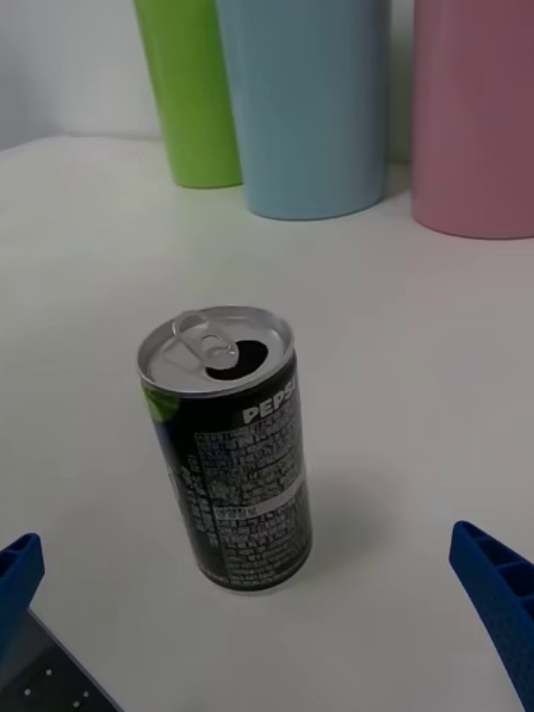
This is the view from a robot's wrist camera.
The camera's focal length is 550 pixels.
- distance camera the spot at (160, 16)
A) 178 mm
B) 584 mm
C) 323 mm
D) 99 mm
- B
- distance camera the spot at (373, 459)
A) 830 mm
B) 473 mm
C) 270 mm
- C
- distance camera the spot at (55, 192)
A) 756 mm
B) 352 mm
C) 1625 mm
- A
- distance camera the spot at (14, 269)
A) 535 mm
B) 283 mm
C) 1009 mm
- A
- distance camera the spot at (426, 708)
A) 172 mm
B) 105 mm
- A
